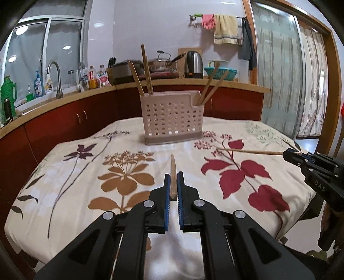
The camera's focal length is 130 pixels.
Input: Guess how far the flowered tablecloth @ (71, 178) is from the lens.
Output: about 251 mm
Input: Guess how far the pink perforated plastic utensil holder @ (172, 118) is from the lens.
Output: about 369 mm
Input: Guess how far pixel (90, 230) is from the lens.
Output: about 45 mm
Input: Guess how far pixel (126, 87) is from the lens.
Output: about 934 mm
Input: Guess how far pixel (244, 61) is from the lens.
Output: about 818 mm
